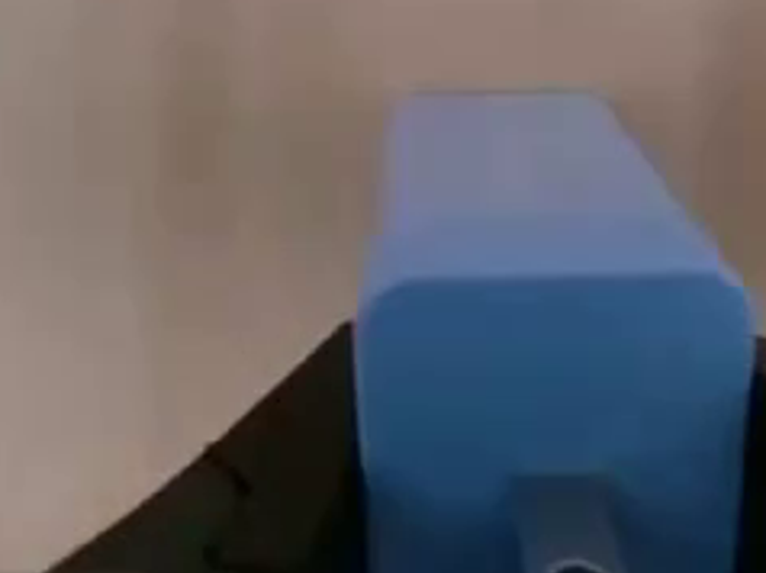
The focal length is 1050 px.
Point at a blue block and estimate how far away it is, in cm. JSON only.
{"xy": [551, 375], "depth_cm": 7.3}
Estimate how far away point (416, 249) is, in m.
0.076
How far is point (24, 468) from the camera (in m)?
0.138
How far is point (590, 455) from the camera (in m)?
0.075
